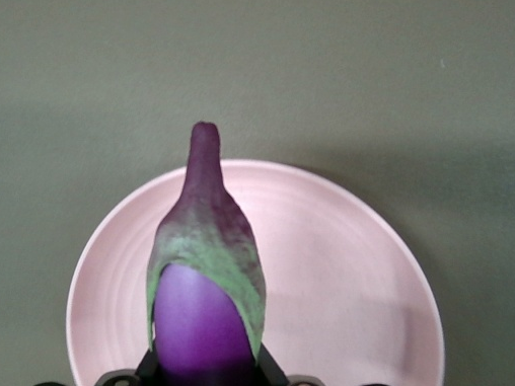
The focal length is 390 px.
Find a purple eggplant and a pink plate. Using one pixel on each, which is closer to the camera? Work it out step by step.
Purple eggplant: at (206, 289), depth ≈ 10.7 cm
Pink plate: at (352, 316), depth ≈ 21.0 cm
Depths: 10.7 < 21.0
Answer: purple eggplant
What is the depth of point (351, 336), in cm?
21.2
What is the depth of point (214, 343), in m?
0.110
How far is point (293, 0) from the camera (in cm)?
20.0
